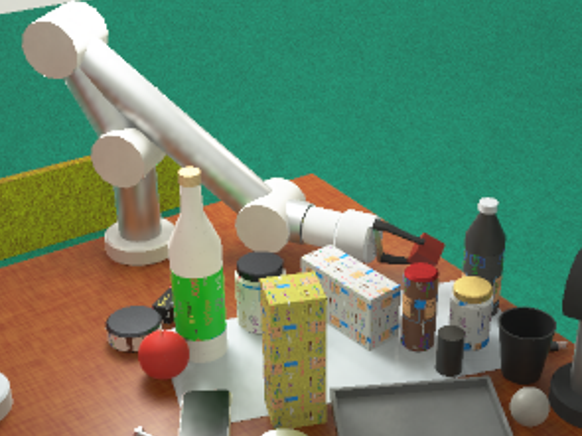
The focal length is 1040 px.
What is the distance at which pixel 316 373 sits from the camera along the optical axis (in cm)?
140.1

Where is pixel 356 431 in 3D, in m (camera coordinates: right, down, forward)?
(0.090, 0.295, 1.424)

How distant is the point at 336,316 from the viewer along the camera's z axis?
5.350 ft

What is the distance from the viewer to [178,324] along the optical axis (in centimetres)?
156.1

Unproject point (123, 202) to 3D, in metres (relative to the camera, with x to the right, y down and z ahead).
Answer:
(-0.282, -0.025, 1.798)

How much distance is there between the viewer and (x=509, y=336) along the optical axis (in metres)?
1.467

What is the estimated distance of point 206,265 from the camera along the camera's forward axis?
59.02 inches

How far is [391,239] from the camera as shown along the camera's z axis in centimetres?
189.4

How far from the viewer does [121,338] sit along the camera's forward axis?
5.212ft

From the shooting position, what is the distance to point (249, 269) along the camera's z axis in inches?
62.86

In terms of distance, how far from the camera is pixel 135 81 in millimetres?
1720
